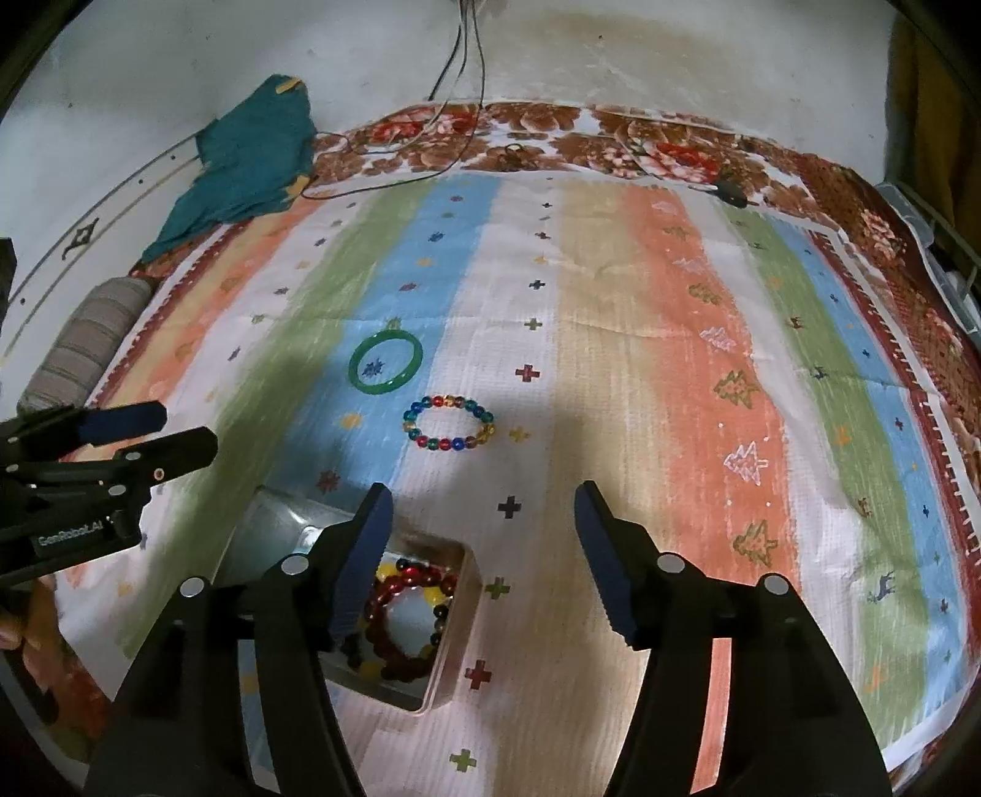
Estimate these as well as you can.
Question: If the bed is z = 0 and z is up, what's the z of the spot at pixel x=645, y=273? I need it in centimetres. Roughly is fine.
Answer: roughly 0 centimeters

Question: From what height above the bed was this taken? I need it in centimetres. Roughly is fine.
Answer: roughly 24 centimeters

